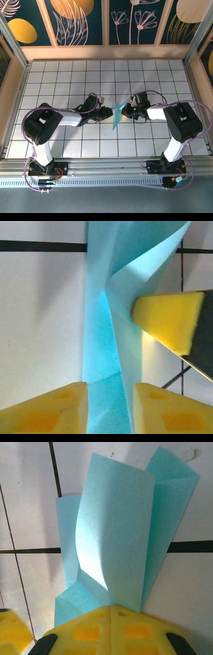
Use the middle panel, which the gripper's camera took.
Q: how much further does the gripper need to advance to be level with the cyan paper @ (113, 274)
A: 5.9 centimeters
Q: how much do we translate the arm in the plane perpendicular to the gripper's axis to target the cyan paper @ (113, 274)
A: 0.2 centimeters to the right and 2.4 centimeters up
